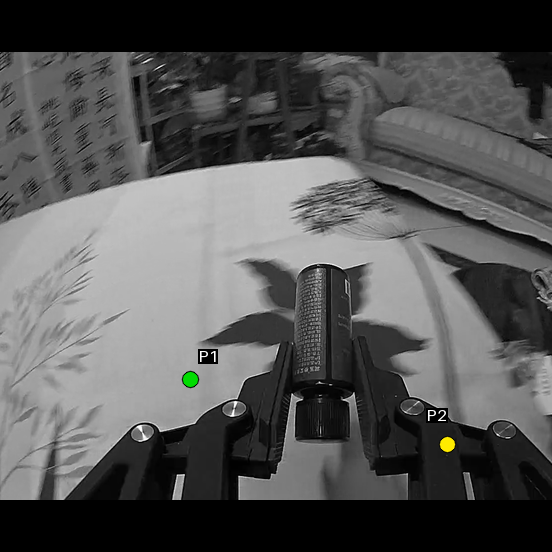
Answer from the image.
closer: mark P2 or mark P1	Mark P2.
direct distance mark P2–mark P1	6 inches.
